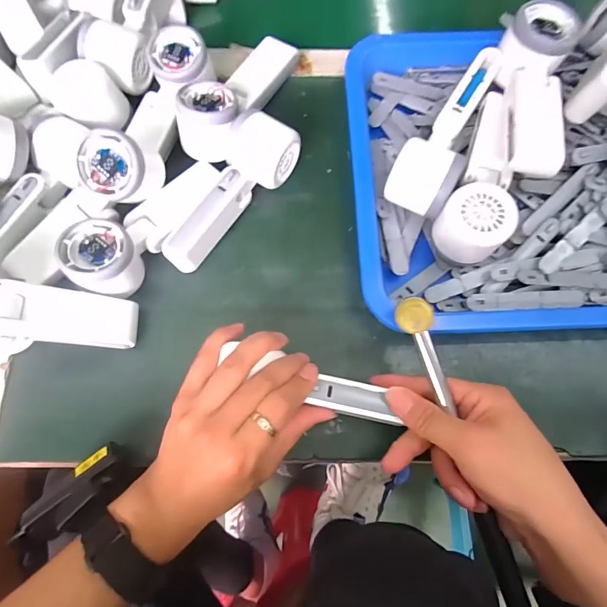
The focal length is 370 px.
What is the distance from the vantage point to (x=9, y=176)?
325 mm

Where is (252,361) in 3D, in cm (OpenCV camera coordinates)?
(-3.5, 4.0, 26.1)

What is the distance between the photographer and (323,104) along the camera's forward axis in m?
0.419

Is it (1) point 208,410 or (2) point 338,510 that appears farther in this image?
(2) point 338,510

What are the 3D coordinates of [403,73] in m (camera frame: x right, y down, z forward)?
(0.110, -0.252, 0.410)

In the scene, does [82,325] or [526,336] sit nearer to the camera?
[82,325]

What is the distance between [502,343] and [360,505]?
0.344 metres

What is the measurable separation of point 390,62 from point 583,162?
8.55 inches

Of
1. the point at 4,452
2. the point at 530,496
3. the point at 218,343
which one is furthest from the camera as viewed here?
the point at 4,452

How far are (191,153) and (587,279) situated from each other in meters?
0.378

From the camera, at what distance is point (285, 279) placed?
0.359m

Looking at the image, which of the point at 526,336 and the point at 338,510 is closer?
the point at 526,336

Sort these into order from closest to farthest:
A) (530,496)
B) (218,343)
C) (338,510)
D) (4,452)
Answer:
(530,496) → (218,343) → (4,452) → (338,510)

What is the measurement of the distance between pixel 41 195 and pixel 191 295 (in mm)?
161

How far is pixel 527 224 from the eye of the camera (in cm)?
34.1

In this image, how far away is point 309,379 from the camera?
10.72 inches

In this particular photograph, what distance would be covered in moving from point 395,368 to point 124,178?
27.9 centimetres

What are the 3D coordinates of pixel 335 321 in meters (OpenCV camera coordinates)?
(0.030, 0.017, 0.349)

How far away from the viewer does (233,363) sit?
0.255 m

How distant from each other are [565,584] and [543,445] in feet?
0.254

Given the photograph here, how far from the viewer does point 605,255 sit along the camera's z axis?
0.327 metres

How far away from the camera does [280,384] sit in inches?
10.09

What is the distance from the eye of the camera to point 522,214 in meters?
0.350
